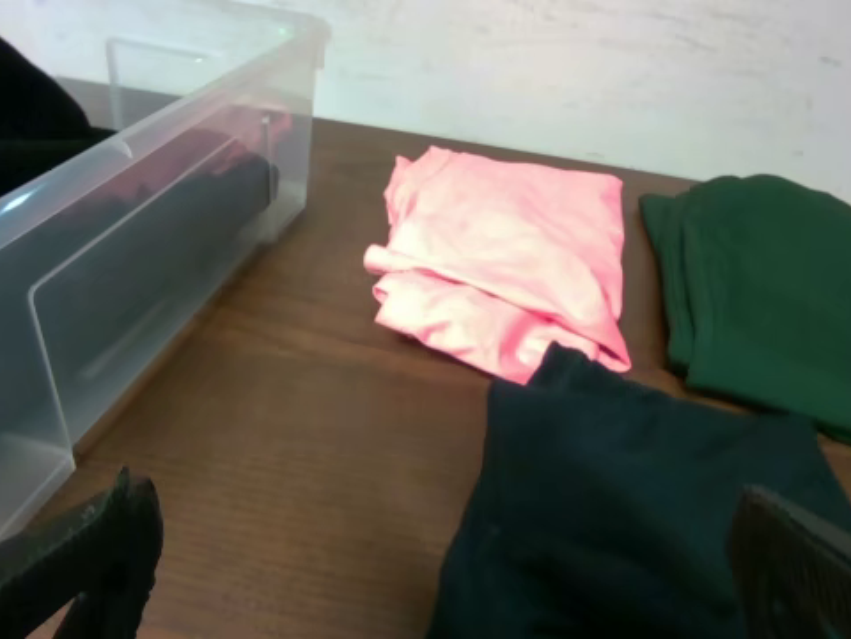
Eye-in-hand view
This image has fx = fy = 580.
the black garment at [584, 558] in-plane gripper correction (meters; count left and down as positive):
[-0.054, 0.106]
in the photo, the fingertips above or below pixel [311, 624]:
above
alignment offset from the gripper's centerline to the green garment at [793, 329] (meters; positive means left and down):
[-0.206, 0.076]
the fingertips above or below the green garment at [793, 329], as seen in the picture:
below
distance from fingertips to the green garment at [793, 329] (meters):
0.322
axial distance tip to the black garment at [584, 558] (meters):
0.092
